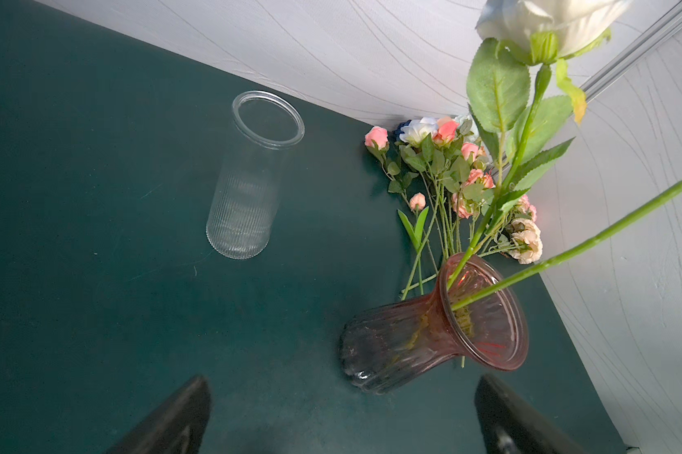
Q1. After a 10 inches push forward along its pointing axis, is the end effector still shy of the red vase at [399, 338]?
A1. No

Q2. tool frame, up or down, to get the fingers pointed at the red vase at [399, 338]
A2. Down

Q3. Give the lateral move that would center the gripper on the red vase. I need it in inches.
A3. Right 2.5 inches

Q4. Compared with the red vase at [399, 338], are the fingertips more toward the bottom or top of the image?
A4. Bottom

